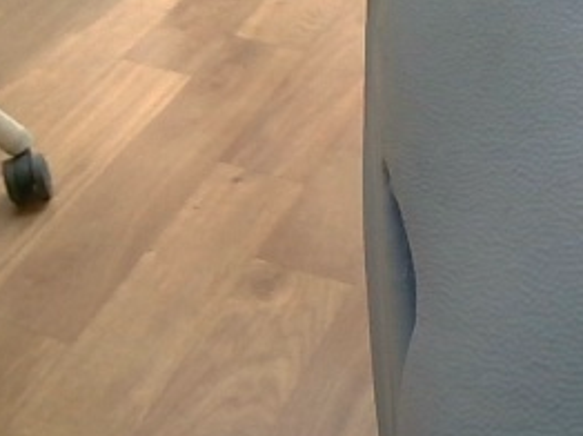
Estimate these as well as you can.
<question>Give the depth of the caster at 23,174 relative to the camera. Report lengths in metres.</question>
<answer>Around 0.953 metres.</answer>
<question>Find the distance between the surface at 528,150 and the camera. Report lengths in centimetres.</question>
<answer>Around 7.4 centimetres.</answer>
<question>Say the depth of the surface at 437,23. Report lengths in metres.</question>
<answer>Around 0.085 metres.</answer>
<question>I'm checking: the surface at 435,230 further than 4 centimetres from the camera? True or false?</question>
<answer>True.</answer>
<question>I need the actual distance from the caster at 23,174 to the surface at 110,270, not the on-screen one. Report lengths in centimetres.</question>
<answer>Around 16.0 centimetres.</answer>
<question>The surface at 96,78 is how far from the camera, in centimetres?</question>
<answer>Around 113.5 centimetres.</answer>
